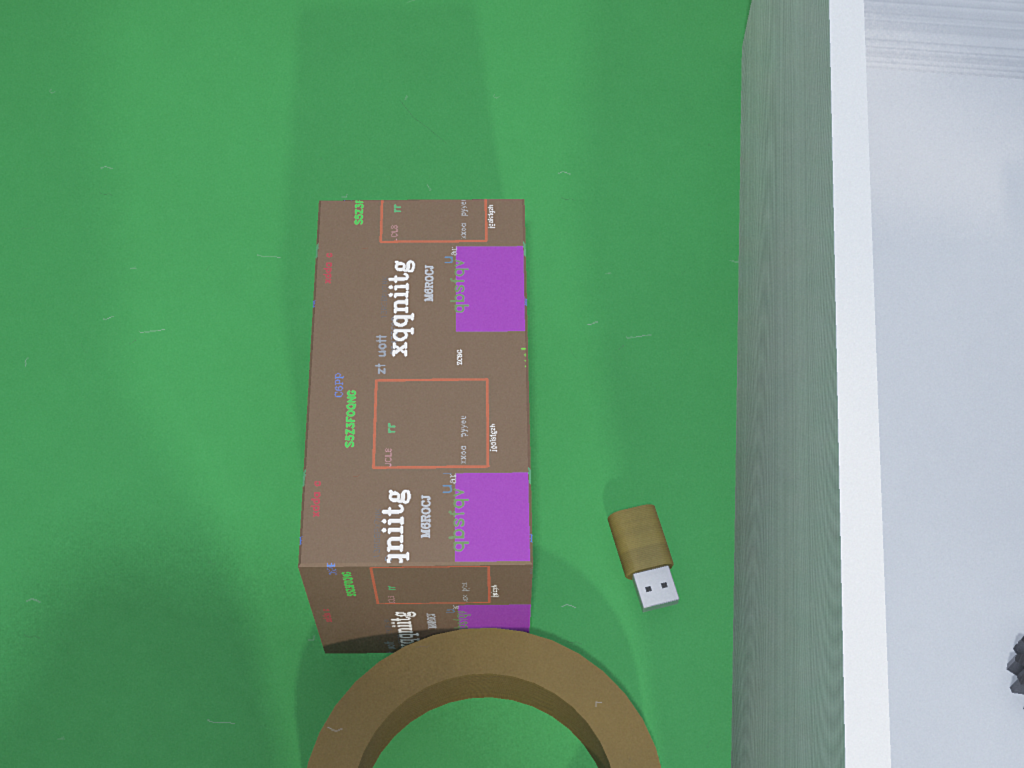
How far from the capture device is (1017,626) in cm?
48.2

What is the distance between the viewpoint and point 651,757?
0.440 m

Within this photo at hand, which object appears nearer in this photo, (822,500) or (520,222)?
(822,500)

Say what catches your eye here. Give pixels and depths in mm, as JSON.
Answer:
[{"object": "USB stick", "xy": [644, 555], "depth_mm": 486}]

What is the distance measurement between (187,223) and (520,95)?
0.137 m

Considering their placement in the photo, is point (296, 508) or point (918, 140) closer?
point (296, 508)

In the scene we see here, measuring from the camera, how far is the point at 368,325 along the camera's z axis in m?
0.450

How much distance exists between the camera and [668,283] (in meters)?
0.546

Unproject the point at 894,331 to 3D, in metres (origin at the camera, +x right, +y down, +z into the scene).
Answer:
(0.135, -0.019, 0.534)

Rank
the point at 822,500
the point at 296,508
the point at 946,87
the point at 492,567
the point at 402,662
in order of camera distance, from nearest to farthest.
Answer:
the point at 822,500 < the point at 492,567 < the point at 402,662 < the point at 296,508 < the point at 946,87

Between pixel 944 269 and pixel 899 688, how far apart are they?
6.28 inches

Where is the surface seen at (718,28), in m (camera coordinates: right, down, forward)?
(0.082, -0.142, 0.604)

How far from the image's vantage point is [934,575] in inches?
19.28

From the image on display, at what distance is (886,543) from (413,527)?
16.9cm

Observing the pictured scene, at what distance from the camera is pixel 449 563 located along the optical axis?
0.414 metres

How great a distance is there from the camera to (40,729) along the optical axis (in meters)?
0.467

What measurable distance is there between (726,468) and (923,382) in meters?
0.077

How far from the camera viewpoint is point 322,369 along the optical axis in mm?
443
